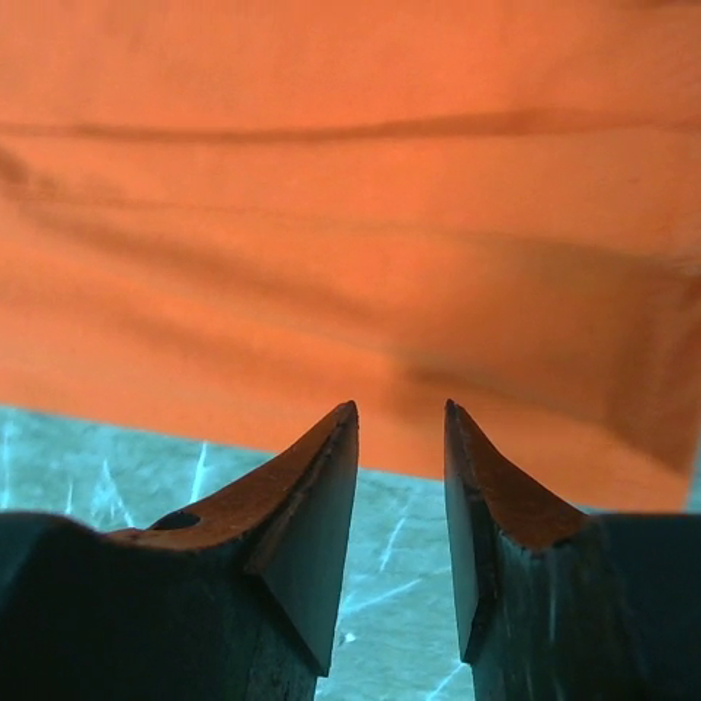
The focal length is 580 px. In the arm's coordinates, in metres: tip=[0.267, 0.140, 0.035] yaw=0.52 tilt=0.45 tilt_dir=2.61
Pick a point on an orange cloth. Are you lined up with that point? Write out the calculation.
Orange cloth: pixel (230, 219)
Spot straight below the gripper: (419, 376)
Offset right in the picture ≈ -0.050 m
Offset up in the picture ≈ 0.045 m
Picture right, in the arm's axes = (cos(yaw), sin(yaw)) = (cos(0.52), sin(0.52)) = (0.868, 0.497)
Picture up, in the arm's axes = (-sin(yaw), cos(yaw)) = (-0.497, 0.868)
Move = offset right · picture right + offset up · picture up = -0.050 · (0.868, 0.497) + 0.045 · (-0.497, 0.868) = (-0.066, 0.014) m
Target = tip + move = (0.267, 0.140) + (-0.066, 0.014) = (0.201, 0.154) m
Distance to move = √((-0.066)² + 0.014²) = 0.067 m
Lined up (within 0.02 m)? 0.067 ≥ 0.02, so no
